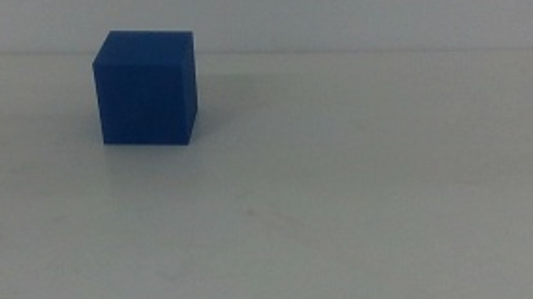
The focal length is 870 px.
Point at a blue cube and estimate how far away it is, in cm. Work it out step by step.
Pixel: (146, 87)
Endpoints: (144, 31), (144, 144)
Apparent span = 144 - 31 = 113 px
True span ~ 6.8 cm
Depth = focal length * true span / apparent span = 870 * 6.8 / 113 = 52.4 cm
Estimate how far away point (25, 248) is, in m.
0.431
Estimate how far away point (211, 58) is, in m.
0.631
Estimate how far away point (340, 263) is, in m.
0.415
